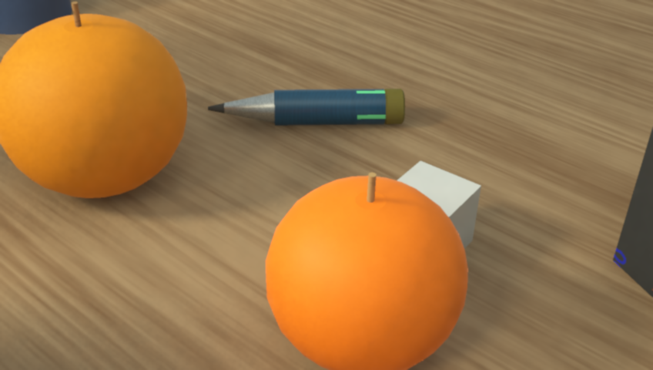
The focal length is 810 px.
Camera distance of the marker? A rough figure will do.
About 0.41 m.
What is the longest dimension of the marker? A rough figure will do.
0.10 m, roughly.
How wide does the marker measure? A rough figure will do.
Maybe 0.02 m.
